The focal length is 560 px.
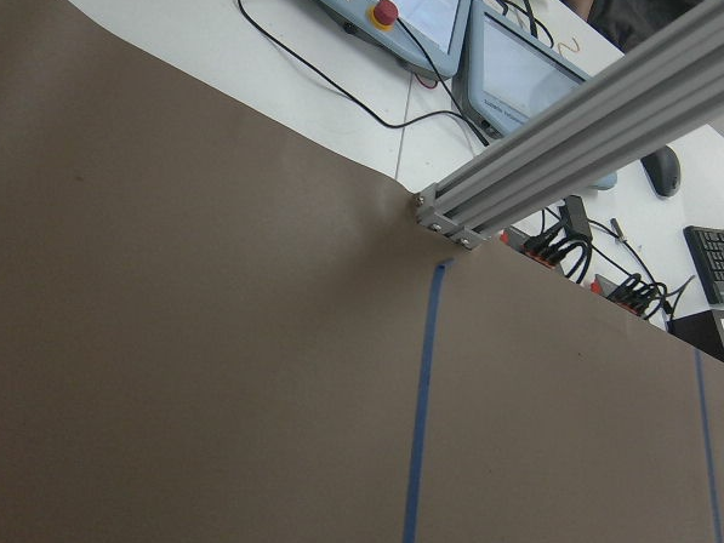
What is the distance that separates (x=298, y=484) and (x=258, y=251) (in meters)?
0.155

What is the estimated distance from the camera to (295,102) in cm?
60.6

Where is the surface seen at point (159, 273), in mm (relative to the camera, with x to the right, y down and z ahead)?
(-125, 1, 348)

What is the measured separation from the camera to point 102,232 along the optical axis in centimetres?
33.7

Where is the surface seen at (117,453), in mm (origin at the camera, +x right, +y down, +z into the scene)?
(-131, 98, 301)

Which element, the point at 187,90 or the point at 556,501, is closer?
the point at 187,90

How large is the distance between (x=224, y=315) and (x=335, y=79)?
1.277 ft

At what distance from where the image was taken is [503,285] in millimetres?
526

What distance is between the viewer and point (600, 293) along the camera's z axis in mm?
760

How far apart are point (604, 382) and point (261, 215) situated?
381 mm

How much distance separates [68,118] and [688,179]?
1.124m

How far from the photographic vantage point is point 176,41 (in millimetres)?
549

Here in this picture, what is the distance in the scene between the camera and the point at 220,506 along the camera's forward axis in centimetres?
31.9

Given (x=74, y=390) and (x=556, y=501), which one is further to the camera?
(x=556, y=501)

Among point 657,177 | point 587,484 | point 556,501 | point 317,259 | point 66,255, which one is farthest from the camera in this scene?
point 657,177

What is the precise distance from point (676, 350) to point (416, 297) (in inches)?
15.02

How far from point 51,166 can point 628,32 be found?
1416mm

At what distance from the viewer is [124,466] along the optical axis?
0.301 metres

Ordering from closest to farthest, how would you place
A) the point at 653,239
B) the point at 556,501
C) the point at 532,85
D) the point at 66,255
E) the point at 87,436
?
the point at 87,436
the point at 66,255
the point at 556,501
the point at 532,85
the point at 653,239

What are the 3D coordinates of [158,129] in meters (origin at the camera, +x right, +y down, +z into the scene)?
(-0.138, -0.097, 0.381)

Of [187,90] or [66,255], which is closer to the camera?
[66,255]

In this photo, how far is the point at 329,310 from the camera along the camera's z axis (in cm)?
40.8

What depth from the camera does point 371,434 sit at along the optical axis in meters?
0.390
